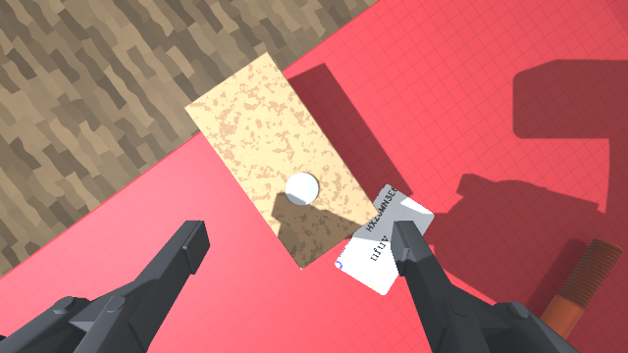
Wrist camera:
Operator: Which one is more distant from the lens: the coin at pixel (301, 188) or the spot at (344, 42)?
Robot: spot at (344, 42)
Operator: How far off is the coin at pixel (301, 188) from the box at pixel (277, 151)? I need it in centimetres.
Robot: 2.8
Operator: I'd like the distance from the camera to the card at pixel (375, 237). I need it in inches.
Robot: 9.2
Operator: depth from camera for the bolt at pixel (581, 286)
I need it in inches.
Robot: 8.8
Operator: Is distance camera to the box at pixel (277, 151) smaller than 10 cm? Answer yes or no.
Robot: No
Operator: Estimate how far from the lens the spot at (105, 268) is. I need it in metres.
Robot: 0.221
